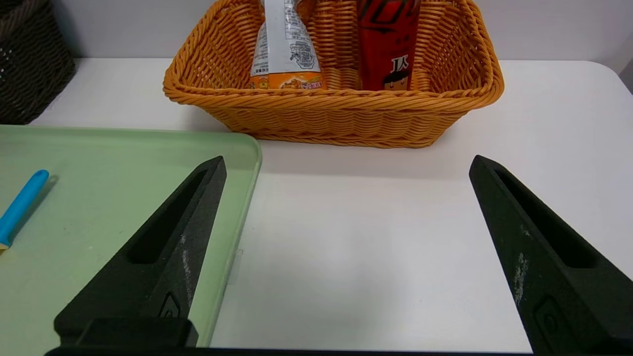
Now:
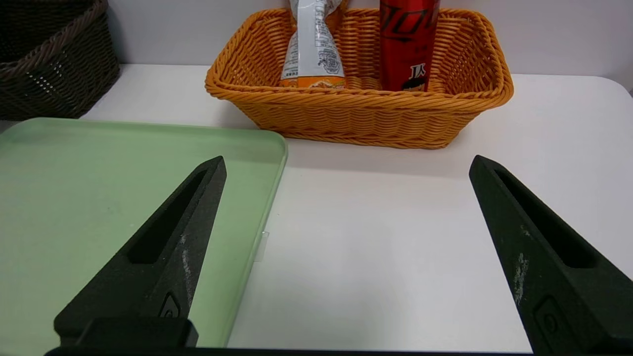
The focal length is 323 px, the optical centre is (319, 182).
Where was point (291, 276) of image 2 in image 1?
[267, 299]
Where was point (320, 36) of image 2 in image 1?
[291, 27]
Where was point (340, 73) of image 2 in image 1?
[315, 68]
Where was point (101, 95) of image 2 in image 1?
[54, 95]
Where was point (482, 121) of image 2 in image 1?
[470, 117]
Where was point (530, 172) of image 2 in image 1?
[520, 170]
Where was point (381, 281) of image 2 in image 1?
[365, 301]
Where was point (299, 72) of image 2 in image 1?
[270, 68]
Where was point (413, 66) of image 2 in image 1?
[395, 59]
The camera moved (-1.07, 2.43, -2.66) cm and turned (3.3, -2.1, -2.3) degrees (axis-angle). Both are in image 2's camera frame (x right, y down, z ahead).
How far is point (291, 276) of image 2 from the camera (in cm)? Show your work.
Same point in image 1: (267, 299)
Lens distortion: small
Without the rotation = (267, 299) rotated by (-3.3, 2.1, 2.3) degrees = (273, 318)
Shift in y = 318 - 276 = 42 px
Pixels from centre = 318 - 182 = 136 px
Depth = (focal length · move down - pixels from centre · move ahead) / shift = (323 · 2.43 - 136 · (-2.66)) / 42 = (784.89 - (-361.76)) / 42 = 1146.65 / 42 = 27.3 cm
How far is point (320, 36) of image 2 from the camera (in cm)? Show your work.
Same point in image 1: (291, 27)
Lens distortion: small
Without the rotation = (291, 27) rotated by (-3.3, 2.1, 2.3) degrees = (309, 49)
Shift in y = 49 - 36 = 13 px
Pixels from centre = 49 - 182 = -133 px
Depth = (focal length · move down - pixels from centre · move ahead) / shift = (323 · 2.43 - (-133) · (-2.66)) / 13 = (784.89 - 353.78) / 13 = 431.11 / 13 = 33.2 cm
